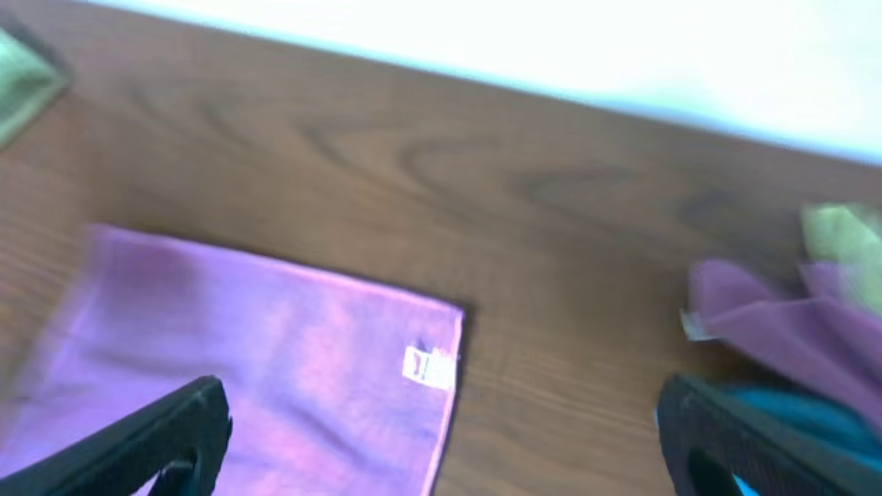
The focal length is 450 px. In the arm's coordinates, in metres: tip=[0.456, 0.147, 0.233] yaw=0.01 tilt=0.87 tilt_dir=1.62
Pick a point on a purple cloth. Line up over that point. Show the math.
Purple cloth: pixel (182, 310)
Going straight down, the gripper lands at: (453, 441)
Offset right in the picture ≈ -0.218 m
Offset up in the picture ≈ 0.094 m
Picture right, in the arm's axes = (cos(yaw), sin(yaw)) = (cos(0.01), sin(0.01)) = (1.000, 0.010)
Picture up, in the arm's axes = (-sin(yaw), cos(yaw)) = (-0.010, 1.000)
Move = offset right × picture right + offset up × picture up = -0.218 × (1.000, 0.010) + 0.094 × (-0.010, 1.000) = (-0.219, 0.092) m
Target = tip + move = (0.456, 0.147) + (-0.219, 0.092) = (0.237, 0.239) m
Distance to move = √((-0.219)² + 0.092²) = 0.238 m
Lined up to begin with (within 0.02 m)? 0.238 ≥ 0.02, so no
